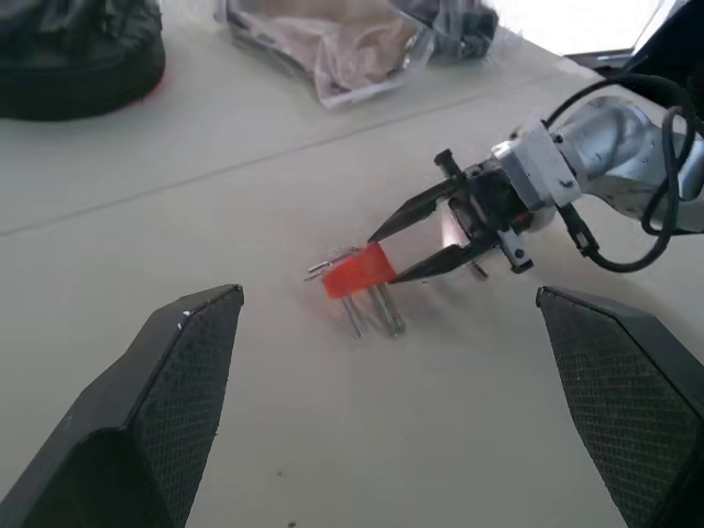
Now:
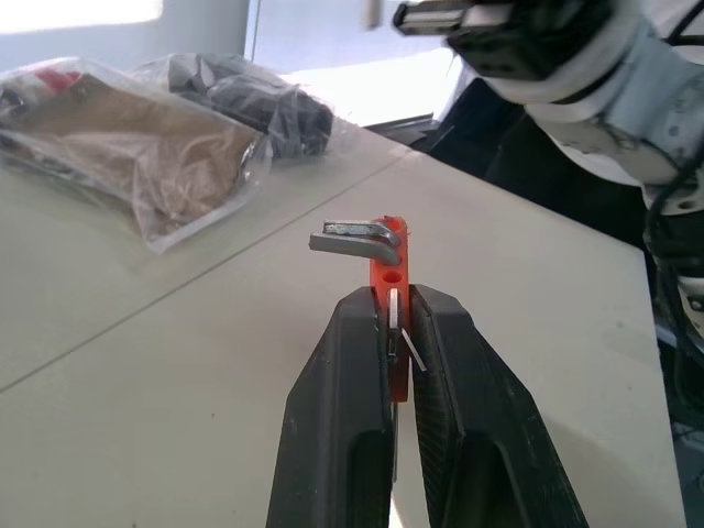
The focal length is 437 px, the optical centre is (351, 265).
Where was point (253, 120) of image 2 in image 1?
[421, 17]
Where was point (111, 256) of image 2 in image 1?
[294, 109]
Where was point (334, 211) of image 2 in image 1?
[480, 106]
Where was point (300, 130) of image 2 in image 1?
[463, 29]
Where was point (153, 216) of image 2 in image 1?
[328, 81]
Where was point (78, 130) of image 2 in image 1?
[283, 15]
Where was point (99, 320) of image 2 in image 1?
[282, 145]
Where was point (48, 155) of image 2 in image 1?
[260, 30]
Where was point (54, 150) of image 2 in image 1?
[265, 27]
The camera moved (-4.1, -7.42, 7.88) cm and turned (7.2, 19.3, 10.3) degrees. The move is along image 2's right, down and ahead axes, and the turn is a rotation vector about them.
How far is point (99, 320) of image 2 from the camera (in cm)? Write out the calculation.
Match in image 1: (282, 145)
Lens distortion: small
Corrected for the turn = (282, 145) rotated by (-7.2, -19.3, -10.3) degrees = (102, 221)
Shift in y = 221 - 320 = -99 px
Pixels from centre = 221 - 265 = -44 px
Depth = (focal length * move down - pixels from centre * move ahead) / shift = (437 * (-7.42) - (-44) * 7.88) / (-99) = (-3242.54 - (-346.72)) / (-99) = -2895.82 / (-99) = 29.3 cm
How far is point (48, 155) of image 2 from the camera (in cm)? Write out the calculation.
Match in image 1: (260, 30)
Lens distortion: small
Corrected for the turn = (260, 30) rotated by (-7.2, -19.3, -10.3) degrees = (57, 102)
Shift in y = 102 - 155 = -53 px
Pixels from centre = 102 - 265 = -163 px
Depth = (focal length * move down - pixels from centre * move ahead) / shift = (437 * (-7.42) - (-163) * 7.88) / (-53) = (-3242.54 - (-1284.44)) / (-53) = -1958.1 / (-53) = 36.9 cm
